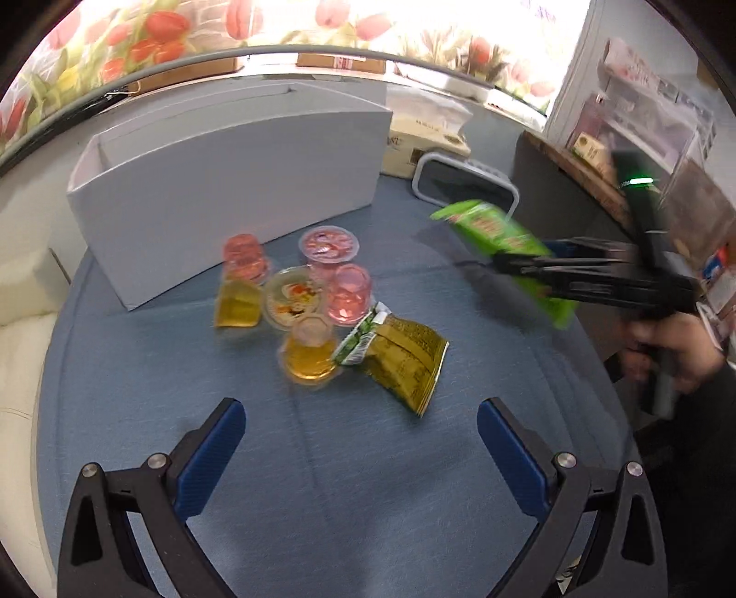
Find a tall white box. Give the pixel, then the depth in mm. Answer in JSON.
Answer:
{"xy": [230, 198], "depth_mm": 186}

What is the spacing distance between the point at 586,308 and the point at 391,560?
133.7 cm

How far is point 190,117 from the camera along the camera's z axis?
237 millimetres

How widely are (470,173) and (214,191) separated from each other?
11.24 inches

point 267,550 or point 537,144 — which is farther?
point 537,144

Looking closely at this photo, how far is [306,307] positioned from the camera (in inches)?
7.60

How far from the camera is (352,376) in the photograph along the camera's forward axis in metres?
0.188

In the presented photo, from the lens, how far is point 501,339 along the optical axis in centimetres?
23.0

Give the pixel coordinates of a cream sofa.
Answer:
(19, 368)

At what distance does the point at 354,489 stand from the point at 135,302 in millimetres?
219

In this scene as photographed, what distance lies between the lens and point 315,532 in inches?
4.90

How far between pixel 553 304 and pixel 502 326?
5.7cm

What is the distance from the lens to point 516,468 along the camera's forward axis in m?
0.072

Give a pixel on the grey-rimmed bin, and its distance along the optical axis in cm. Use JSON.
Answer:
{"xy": [465, 184], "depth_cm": 31.2}

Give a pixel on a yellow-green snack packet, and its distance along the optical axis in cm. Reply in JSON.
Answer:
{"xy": [400, 359], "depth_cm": 17.8}

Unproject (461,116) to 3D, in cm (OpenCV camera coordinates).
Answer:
(14.0, -29.0, 31.2)

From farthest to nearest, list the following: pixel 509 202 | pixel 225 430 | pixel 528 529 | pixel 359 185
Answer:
pixel 509 202 > pixel 359 185 > pixel 528 529 > pixel 225 430

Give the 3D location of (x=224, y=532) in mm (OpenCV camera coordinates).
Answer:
(-80, 123, 112)

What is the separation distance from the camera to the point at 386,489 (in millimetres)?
147

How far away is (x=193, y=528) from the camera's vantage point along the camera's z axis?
0.353 ft

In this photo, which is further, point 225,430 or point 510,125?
point 510,125
